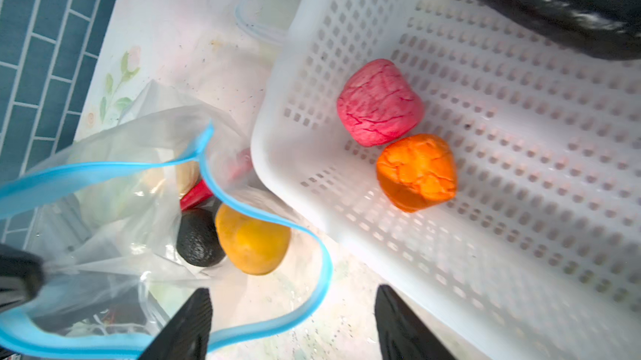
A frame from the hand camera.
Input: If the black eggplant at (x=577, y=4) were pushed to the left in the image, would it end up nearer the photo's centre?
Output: Yes.
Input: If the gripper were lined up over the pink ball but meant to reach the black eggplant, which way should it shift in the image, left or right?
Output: Right.
